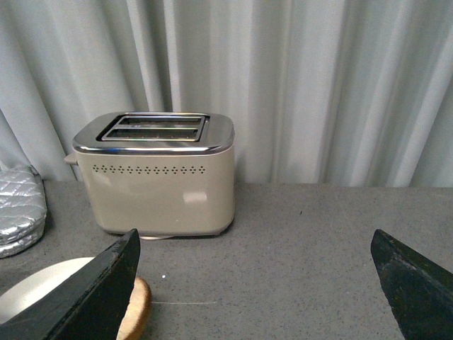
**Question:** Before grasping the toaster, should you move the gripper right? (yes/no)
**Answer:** no

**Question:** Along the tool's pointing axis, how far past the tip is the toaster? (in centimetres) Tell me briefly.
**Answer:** 28.5 cm or so.

